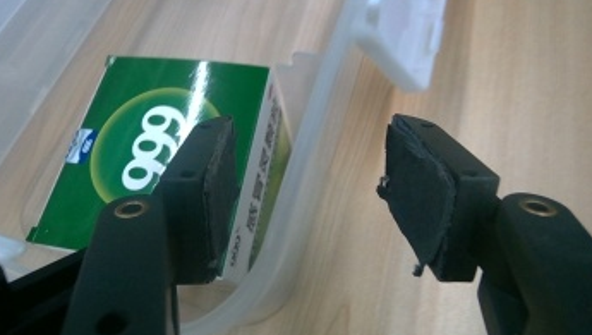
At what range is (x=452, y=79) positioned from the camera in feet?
0.775

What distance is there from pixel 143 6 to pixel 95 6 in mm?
42

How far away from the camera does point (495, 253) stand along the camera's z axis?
0.076m

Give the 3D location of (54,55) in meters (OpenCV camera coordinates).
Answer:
(-0.185, -0.085, 0.274)

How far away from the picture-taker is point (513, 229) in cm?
6.8

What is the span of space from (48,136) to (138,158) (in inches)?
5.87

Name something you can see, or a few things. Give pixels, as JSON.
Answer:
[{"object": "green box", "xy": [165, 155]}]

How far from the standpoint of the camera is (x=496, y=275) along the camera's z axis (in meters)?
0.076

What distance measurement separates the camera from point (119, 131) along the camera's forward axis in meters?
0.146

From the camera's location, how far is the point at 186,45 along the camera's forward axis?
0.267 metres

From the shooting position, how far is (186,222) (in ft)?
0.264

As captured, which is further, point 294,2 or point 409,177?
point 294,2

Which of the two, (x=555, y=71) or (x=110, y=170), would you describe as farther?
(x=555, y=71)

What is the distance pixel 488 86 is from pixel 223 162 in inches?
7.92

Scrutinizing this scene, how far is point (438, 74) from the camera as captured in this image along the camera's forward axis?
239mm

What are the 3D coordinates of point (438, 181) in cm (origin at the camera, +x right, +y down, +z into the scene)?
(3.1, 0.3, 8.2)

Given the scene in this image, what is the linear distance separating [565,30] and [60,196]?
0.305m

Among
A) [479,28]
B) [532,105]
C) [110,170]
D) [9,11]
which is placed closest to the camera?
[110,170]
